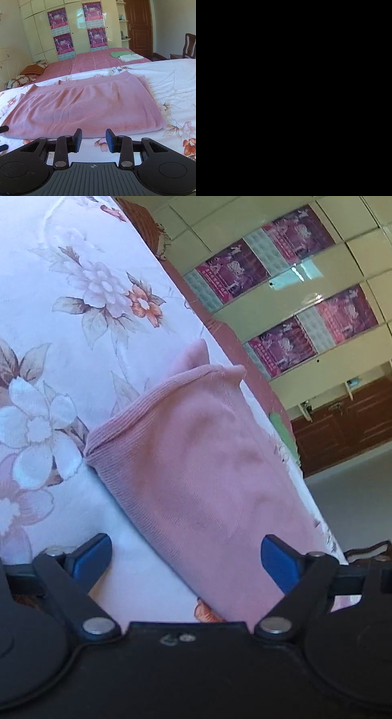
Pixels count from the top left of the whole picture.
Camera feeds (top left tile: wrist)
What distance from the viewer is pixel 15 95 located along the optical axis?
0.467 m

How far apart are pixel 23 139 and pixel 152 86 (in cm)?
45.3

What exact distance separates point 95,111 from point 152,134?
16.1 cm

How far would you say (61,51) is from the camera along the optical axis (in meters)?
2.210

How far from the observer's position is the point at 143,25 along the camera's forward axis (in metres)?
2.461

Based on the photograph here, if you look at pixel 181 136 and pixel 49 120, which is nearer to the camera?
pixel 181 136

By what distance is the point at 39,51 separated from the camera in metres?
2.095

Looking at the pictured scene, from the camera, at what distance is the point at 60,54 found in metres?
2.250

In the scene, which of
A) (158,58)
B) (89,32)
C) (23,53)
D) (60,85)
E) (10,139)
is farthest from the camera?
(158,58)

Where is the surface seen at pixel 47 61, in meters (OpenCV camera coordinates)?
(-1.110, -0.820, 2.215)

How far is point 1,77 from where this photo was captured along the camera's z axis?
106.4cm

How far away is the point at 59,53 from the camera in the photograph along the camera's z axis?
2.228 meters

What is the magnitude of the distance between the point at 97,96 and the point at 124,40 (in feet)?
8.420

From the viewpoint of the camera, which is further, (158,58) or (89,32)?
(158,58)

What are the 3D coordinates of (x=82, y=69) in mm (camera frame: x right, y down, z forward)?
(-162, -312, 1195)

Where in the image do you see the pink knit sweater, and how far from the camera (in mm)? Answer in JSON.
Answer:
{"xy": [84, 108], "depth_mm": 324}

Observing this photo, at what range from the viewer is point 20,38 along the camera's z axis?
159.7 centimetres

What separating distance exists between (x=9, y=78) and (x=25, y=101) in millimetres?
1326
